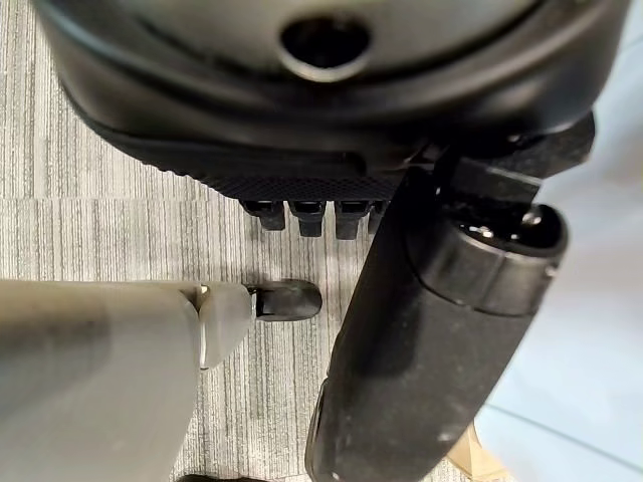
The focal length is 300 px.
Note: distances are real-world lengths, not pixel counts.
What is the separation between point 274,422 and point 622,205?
1.869ft

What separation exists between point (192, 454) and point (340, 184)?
624 mm

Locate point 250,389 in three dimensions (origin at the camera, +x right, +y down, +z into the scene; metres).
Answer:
(-0.149, 0.242, 0.542)

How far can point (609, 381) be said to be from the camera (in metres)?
0.231

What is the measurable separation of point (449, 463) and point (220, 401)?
0.461m

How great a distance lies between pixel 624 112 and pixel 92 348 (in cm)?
34.4

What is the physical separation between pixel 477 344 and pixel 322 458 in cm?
6.4

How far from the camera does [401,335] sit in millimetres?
76

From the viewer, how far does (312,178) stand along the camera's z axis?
0.260 feet

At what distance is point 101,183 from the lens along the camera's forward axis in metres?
0.532

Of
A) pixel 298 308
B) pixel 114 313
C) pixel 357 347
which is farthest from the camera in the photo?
pixel 298 308

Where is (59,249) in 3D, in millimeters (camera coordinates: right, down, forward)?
(-472, -6, 523)

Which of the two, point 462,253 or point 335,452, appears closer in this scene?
point 462,253

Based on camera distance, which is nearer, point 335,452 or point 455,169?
point 455,169

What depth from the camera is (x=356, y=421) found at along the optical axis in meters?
0.087

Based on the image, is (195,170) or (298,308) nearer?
(195,170)

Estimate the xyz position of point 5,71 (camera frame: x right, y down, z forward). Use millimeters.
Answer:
(-575, -317, 513)

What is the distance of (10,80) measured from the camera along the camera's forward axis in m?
0.515

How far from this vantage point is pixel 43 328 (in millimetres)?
106

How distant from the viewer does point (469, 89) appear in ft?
0.172

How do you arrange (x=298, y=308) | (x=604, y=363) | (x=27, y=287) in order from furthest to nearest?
(x=298, y=308) > (x=604, y=363) > (x=27, y=287)

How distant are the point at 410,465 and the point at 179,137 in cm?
10.3

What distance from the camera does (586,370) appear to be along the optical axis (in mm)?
251
